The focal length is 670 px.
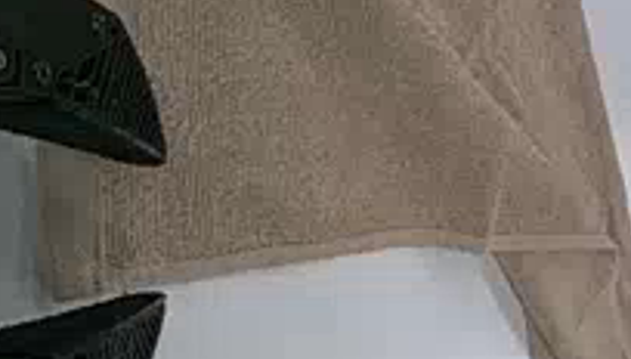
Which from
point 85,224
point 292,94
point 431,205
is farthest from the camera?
point 431,205

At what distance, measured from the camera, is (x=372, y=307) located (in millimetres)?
312

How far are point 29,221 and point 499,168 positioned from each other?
202 mm

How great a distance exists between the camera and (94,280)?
21.2 cm

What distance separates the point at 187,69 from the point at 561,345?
0.301 meters

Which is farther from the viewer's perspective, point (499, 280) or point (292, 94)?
point (499, 280)

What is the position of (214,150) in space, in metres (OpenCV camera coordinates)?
(-0.033, -0.010, 0.236)

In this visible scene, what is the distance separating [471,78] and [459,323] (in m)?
0.143

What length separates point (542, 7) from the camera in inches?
13.42

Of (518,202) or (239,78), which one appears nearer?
(239,78)

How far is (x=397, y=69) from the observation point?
270 millimetres

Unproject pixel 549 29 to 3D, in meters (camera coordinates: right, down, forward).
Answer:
(0.124, -0.080, 0.349)

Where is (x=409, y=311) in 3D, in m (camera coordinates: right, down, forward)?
(0.048, 0.066, 0.330)

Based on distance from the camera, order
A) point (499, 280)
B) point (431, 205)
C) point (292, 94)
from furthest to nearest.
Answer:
point (499, 280), point (431, 205), point (292, 94)

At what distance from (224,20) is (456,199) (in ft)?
0.453

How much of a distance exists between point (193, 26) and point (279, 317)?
11.8 cm

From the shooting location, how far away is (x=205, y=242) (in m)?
0.236

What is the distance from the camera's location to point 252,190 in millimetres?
245

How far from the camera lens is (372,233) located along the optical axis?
28.8 cm

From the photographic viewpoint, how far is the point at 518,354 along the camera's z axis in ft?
1.344

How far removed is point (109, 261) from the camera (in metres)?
0.217

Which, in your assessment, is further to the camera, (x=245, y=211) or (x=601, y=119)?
(x=601, y=119)

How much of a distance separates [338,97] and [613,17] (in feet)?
0.904
